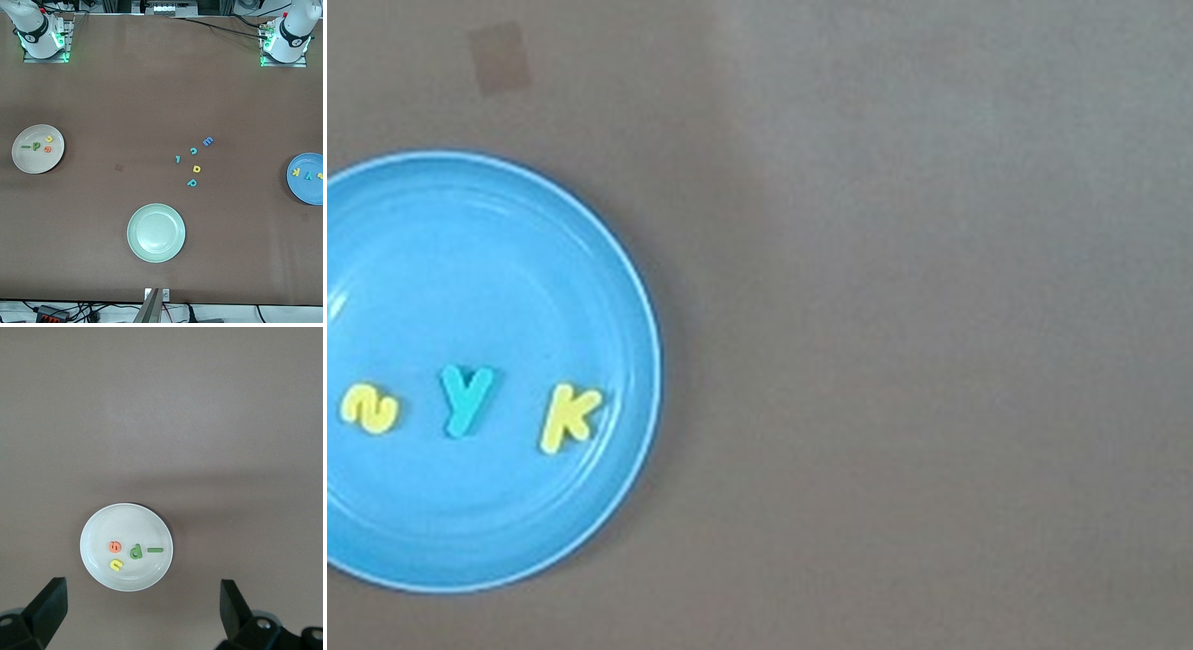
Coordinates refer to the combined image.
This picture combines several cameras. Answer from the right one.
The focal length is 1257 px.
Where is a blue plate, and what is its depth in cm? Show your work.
Pixel: (435, 518)
Endpoints: (439, 154), (439, 593)
Span in pixels = 593 - 154 = 439 px
Physical span ≈ 19.9 cm
Distance from the camera = focal length · physical span / span in pixels = 1257 · 19.9 / 439 = 57.0 cm
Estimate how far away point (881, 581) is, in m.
0.595
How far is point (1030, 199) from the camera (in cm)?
57.7
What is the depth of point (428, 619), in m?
0.597
